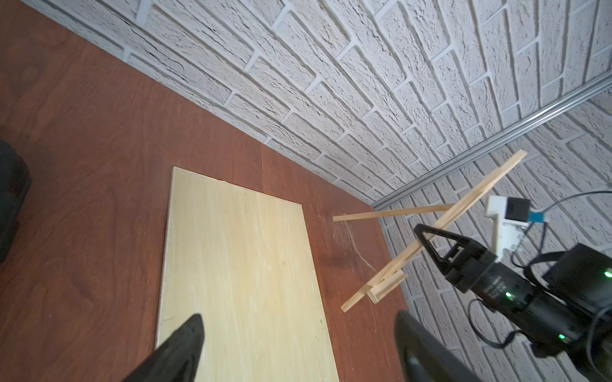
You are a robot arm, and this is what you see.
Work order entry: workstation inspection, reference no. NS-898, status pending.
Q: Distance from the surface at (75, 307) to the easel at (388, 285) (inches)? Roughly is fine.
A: 18 inches.
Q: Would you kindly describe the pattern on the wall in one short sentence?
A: The wall has a pale brick pattern.
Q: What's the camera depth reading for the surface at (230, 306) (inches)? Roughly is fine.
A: 13 inches.
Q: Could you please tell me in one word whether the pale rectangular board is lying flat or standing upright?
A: Flat
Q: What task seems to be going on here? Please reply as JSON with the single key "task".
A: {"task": "handling a wooden easel-like frame with a robot arm"}
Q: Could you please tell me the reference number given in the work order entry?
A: NS-898
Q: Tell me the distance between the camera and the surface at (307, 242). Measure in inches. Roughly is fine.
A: 20 inches.
